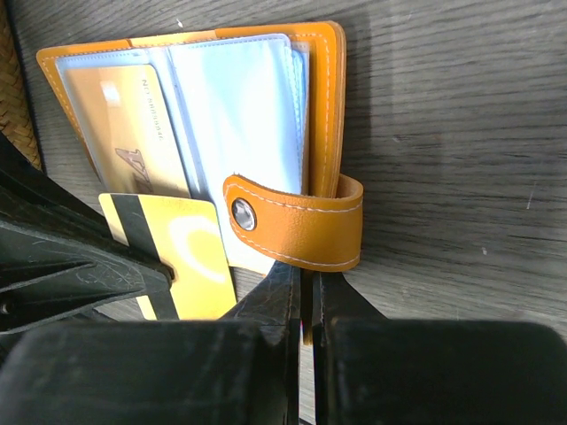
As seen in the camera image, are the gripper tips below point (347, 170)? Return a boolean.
true
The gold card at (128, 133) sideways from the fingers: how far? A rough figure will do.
left: 0.08 m
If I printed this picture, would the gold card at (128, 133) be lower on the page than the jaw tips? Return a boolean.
false
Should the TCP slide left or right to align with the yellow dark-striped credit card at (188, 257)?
left
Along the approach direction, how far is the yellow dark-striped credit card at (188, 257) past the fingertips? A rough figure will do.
0.02 m
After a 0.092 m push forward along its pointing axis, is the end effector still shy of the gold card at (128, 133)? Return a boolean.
false
